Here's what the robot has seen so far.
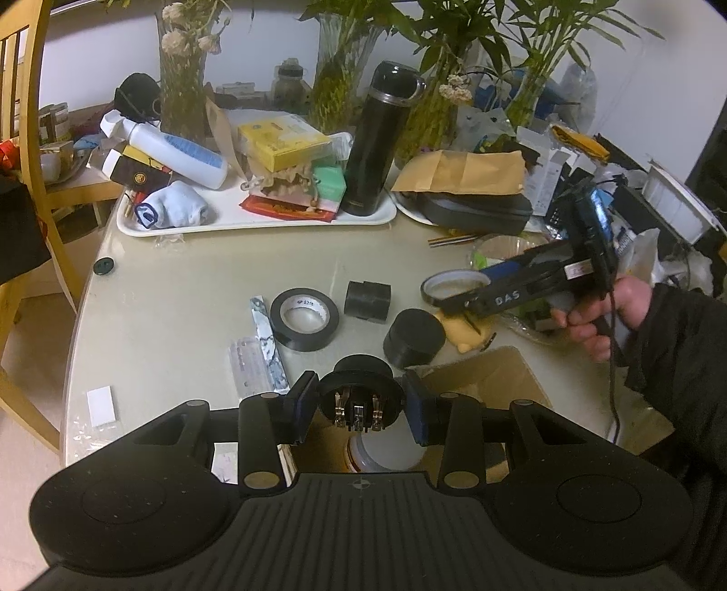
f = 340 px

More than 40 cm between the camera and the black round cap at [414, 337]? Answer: no
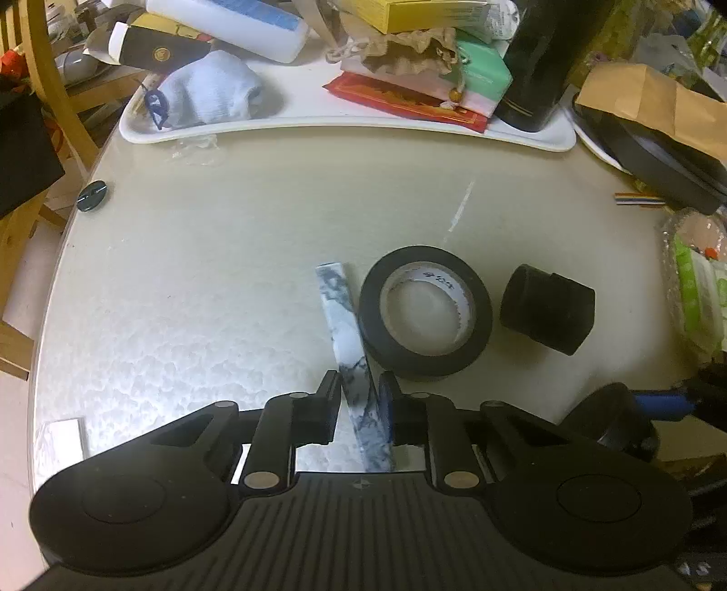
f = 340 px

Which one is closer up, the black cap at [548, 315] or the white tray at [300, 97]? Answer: the black cap
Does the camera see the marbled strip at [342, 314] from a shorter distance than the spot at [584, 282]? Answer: yes
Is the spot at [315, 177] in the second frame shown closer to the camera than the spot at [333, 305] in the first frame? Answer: yes
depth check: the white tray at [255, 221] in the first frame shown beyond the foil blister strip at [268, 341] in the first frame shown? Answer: yes
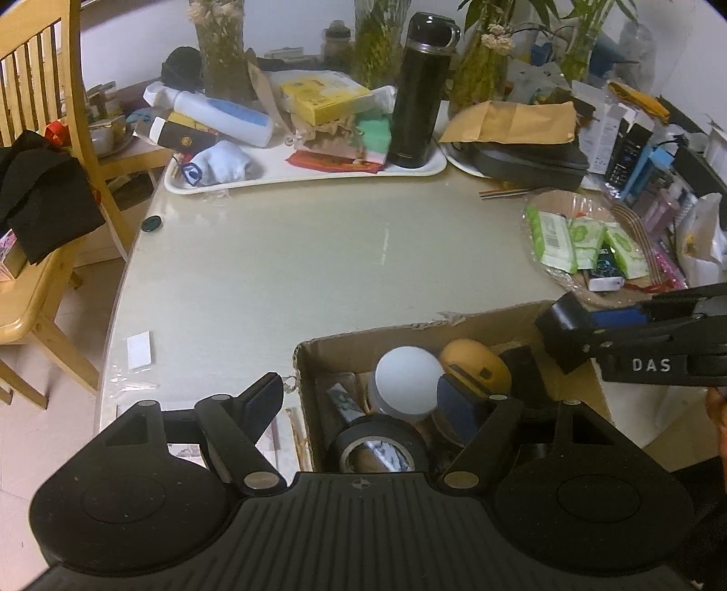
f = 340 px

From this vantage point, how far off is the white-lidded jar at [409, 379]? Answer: approx. 22.6 cm
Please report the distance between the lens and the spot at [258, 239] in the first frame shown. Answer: approx. 42.7 cm
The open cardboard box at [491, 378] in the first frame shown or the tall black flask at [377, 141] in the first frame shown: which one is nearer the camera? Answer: the open cardboard box
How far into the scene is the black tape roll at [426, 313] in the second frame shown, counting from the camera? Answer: approx. 18.7 cm
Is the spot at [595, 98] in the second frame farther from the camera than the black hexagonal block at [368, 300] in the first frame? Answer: no
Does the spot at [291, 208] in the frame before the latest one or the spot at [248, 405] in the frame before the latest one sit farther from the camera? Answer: the spot at [291, 208] in the frame before the latest one
